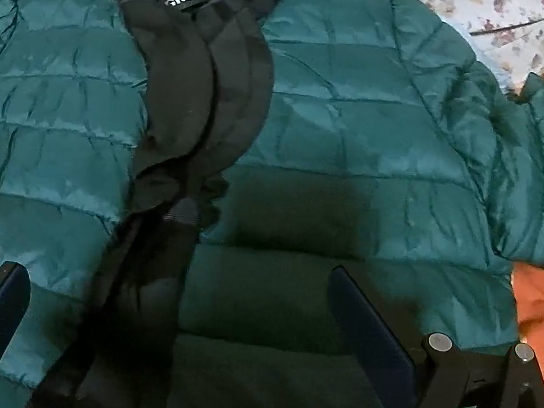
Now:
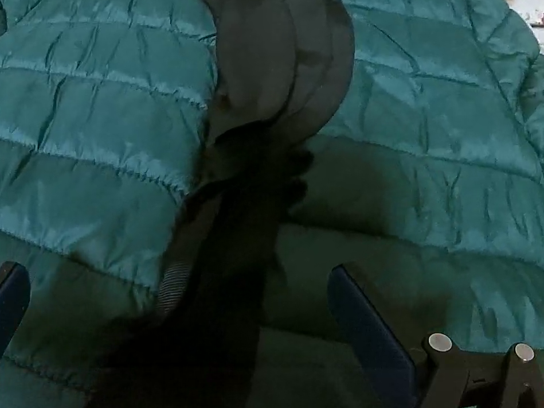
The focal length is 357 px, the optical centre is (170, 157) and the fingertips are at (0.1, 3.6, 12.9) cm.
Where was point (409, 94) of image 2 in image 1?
[327, 118]
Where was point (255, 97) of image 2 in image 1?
[175, 136]
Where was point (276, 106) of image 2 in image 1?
[192, 142]
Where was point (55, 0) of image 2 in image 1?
[11, 54]
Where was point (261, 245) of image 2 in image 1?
[178, 265]
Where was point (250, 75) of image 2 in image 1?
[172, 116]
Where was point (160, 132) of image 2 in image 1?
[94, 172]
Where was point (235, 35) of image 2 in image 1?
[160, 81]
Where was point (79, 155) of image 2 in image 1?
[28, 193]
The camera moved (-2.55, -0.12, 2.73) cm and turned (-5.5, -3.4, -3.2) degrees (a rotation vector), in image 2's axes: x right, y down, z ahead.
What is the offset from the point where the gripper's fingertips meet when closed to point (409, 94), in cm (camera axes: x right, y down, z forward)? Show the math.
Same point in image 1: (327, 118)
Lens distortion: too large to triangulate
Estimated depth: about 16.7 cm
Right of the camera: about 13.6 cm
Down from the camera: about -3.6 cm
Offset = (right, down, depth) - fingertips = (13.6, -3.6, 16.7) - (0.1, 3.6, 12.9) = (13.5, -7.2, 3.8) cm
Between the fingers? no
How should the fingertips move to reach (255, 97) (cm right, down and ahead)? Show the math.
Same point in image 1: (175, 136)
Lens distortion: small
Corrected for the turn = (175, 136) rotated by (5.5, 3.4, 3.2) degrees = (199, 102)
Shift in x = 199 - 255 = -56 px
Pixels from centre = 199 - 170 = 29 px
Depth = (focal length * move right - pixels from centre * move ahead) / shift = (357 * (-2.55) - 29 * 2.73) / (-56) = (-910.35 - 79.17) / (-56) = -989.52 / (-56) = 17.7 cm
Right of the camera: about 4.3 cm
Down from the camera: about -3.1 cm
Offset = (right, down, depth) - fingertips = (4.3, -3.1, 17.7) - (0.1, 3.6, 12.9) = (4.2, -6.7, 4.8) cm
Between the fingers? no
